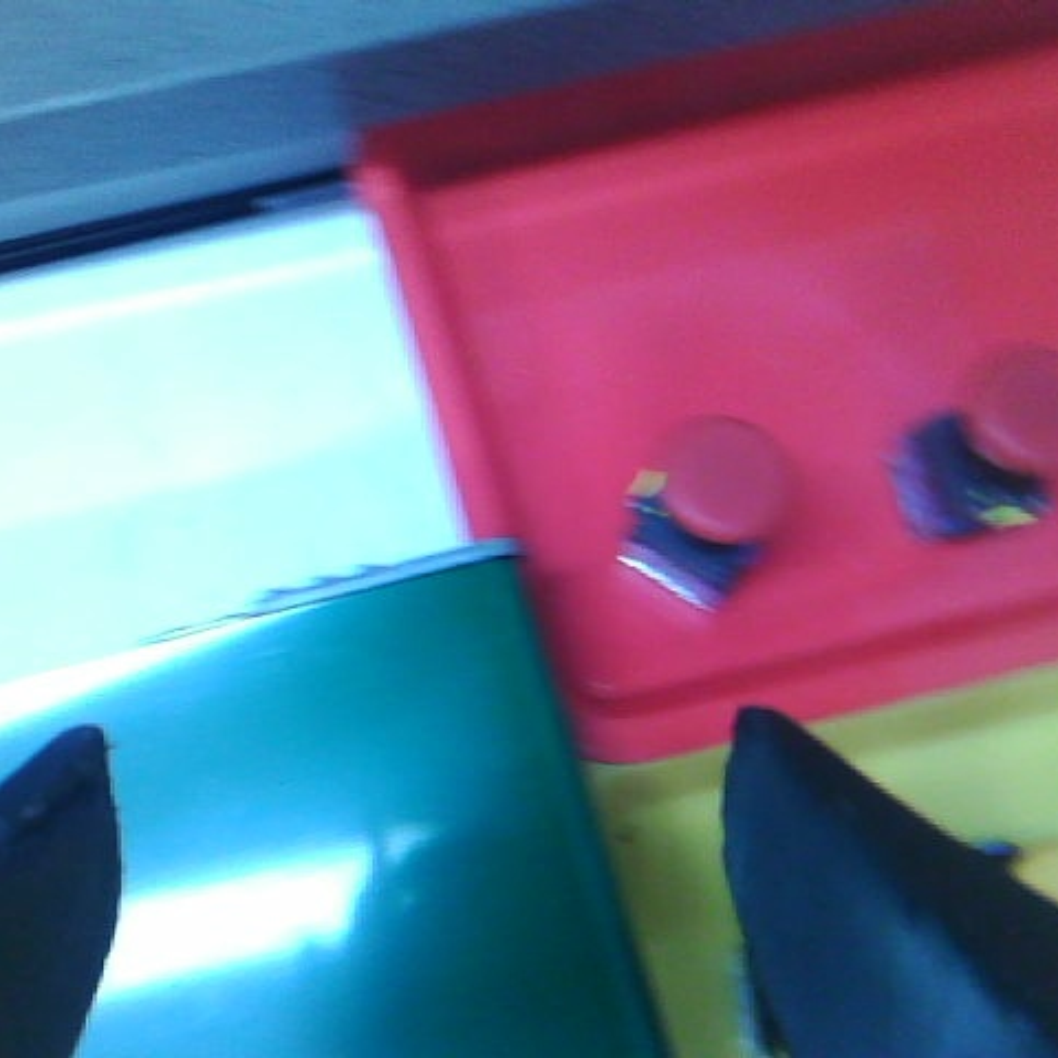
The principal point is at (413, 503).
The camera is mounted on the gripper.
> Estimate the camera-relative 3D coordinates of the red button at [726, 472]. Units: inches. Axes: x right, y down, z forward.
(3.5, -0.3, 12.2)
